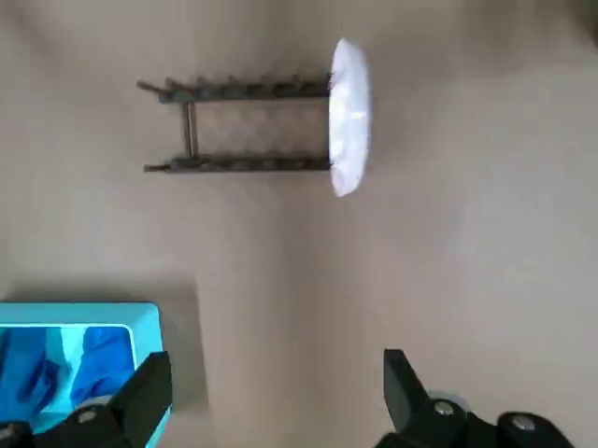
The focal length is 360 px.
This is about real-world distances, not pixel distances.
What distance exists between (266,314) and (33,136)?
1.566ft

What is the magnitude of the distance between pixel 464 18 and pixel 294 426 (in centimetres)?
70.6

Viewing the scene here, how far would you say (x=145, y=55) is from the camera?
0.542m

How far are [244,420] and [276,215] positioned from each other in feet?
1.255

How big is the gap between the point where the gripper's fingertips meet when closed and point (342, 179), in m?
0.303

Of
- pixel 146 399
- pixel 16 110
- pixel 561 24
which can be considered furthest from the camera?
pixel 16 110

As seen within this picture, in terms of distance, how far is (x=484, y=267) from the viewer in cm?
56.3

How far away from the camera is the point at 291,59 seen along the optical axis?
0.527 m

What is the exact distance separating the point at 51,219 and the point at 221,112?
34.6 cm

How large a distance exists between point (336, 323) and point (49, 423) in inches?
21.73

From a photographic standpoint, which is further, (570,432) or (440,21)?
(570,432)

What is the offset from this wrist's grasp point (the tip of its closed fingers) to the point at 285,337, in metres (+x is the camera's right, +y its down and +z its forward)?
(-0.016, 0.135, 0.456)

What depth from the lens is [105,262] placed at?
2.010 ft

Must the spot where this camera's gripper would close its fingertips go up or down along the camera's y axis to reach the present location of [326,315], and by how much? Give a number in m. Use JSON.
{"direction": "down", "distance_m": 0.095}

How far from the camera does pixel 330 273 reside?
22.99 inches

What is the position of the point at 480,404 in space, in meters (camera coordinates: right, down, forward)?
(0.306, 0.304, 0.607)

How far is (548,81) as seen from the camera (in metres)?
0.506

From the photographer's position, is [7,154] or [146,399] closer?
[146,399]

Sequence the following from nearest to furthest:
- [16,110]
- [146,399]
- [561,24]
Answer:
[146,399] < [561,24] < [16,110]

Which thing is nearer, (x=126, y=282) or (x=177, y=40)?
(x=177, y=40)

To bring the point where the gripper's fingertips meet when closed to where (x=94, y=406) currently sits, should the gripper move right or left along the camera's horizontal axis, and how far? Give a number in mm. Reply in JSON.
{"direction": "left", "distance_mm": 51}

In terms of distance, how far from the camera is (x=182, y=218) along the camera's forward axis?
1.925 ft

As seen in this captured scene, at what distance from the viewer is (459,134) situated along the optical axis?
529 mm

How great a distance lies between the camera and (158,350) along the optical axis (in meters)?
0.610

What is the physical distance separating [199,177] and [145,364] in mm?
472

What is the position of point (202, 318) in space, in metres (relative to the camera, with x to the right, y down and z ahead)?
(-0.168, 0.160, 0.618)

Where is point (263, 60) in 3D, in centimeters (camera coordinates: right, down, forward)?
(-5.3, -24.4, 53.0)
